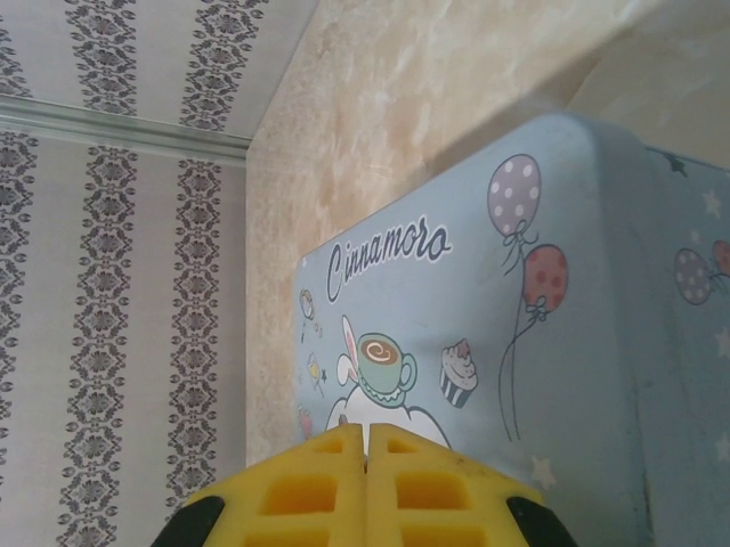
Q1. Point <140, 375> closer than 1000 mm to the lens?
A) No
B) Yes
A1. B

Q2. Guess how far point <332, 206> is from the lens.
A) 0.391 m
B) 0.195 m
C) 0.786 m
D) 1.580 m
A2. A

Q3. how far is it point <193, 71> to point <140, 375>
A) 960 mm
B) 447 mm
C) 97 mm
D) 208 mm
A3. B

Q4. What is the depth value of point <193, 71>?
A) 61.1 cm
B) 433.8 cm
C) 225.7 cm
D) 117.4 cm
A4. A

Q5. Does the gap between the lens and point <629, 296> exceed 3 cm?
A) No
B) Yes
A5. B

